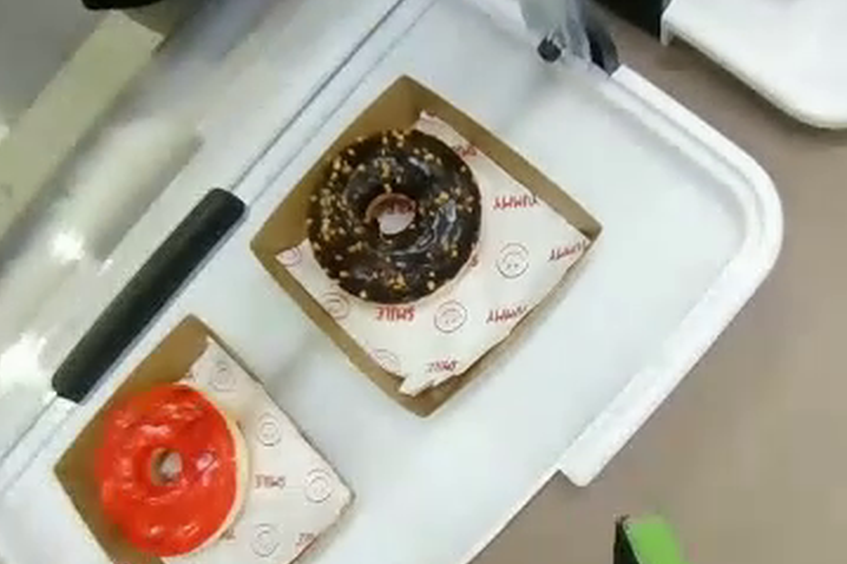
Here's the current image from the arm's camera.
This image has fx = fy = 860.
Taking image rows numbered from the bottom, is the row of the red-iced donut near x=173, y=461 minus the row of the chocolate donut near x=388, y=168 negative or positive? Negative
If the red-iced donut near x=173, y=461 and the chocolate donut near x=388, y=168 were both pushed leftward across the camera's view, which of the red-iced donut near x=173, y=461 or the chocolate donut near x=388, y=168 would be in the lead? The red-iced donut
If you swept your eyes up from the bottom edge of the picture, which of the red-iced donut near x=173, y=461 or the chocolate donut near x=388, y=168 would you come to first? The red-iced donut
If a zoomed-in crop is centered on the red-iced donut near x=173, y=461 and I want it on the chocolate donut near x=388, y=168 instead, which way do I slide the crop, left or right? Right
